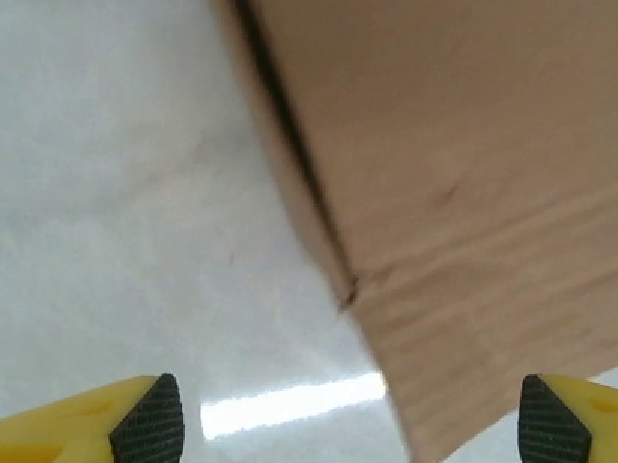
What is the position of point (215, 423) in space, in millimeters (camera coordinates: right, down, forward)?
(-31, 65, 209)

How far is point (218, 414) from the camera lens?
0.682 feet

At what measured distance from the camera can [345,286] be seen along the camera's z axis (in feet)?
0.66

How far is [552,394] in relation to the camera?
0.08 m

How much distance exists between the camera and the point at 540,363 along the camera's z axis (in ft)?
0.73

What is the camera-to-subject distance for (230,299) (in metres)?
0.20

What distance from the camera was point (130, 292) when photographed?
19.1cm

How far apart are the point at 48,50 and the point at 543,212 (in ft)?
0.55

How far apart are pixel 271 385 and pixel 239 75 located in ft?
0.34

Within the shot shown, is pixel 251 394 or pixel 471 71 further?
pixel 251 394

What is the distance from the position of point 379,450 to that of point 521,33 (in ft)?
0.51

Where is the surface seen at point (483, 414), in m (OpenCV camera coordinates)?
(0.066, 0.069, 0.224)

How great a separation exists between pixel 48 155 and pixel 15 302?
0.154ft

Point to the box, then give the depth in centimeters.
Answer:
(549, 92), 19.2 centimeters

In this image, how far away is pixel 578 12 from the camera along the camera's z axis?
18.6 cm

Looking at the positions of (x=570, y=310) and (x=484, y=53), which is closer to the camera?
(x=484, y=53)

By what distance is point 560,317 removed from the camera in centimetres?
21.8
